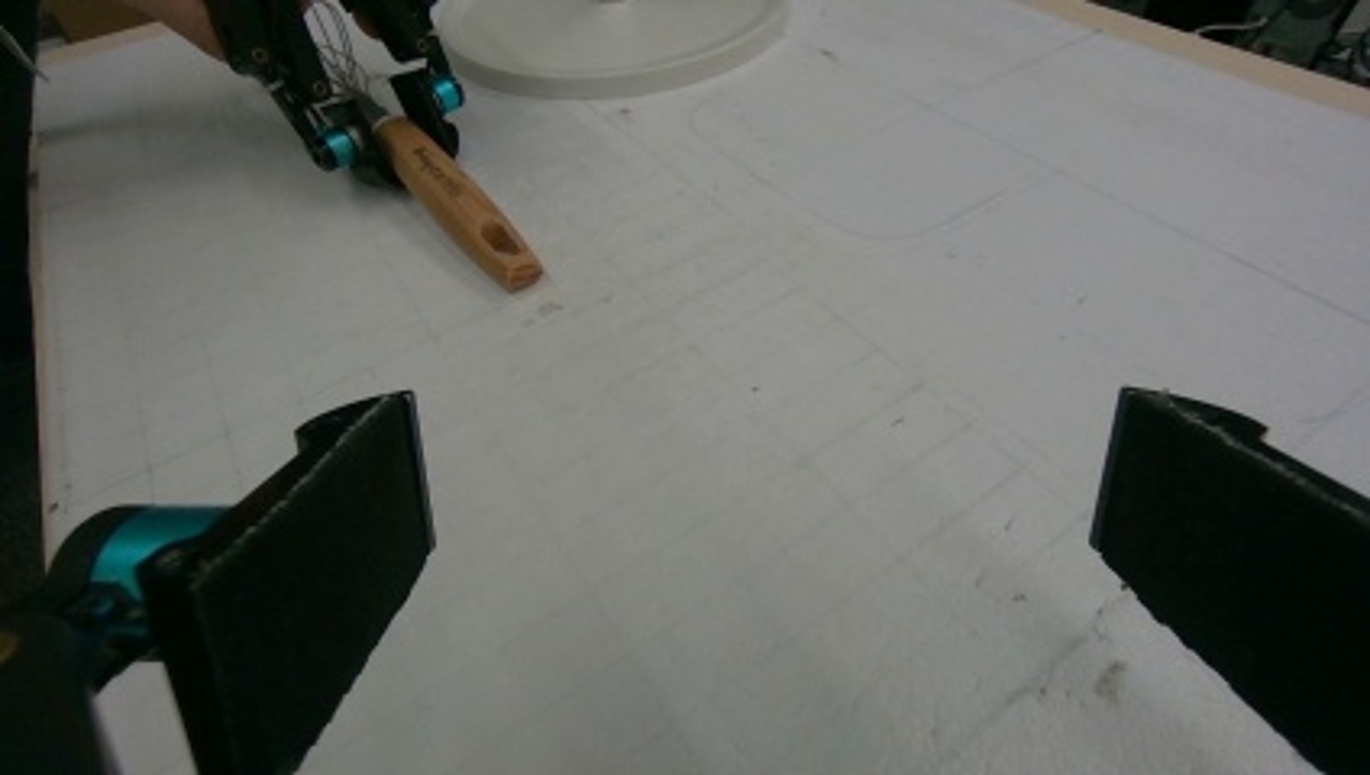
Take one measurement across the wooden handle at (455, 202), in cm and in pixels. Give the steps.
True size ≈ 2.1 cm
Endpoints: (436, 220), (475, 185)
Size in the image = √((475 − 436)² + (220 − 185)²) = 52 px
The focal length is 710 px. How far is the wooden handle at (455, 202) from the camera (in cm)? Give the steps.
Distance from the camera = focal length × true size / size in the image = 710 × 2.1 / 52 = 28.7 cm
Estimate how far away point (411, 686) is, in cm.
16.9
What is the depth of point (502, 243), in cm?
26.9
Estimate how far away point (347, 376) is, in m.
0.242
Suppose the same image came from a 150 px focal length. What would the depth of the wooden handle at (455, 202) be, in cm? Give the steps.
Distance from the camera = focal length × true size / size in the image = 150 × 2.1 / 52 = 6.1 cm
